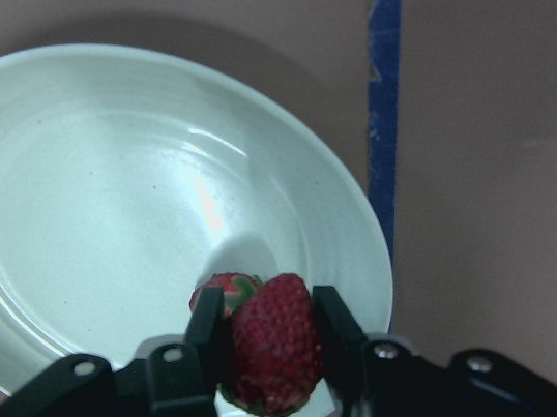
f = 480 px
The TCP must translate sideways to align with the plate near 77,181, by 2.9 inches left.
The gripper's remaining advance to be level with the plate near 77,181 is 1.4 inches.
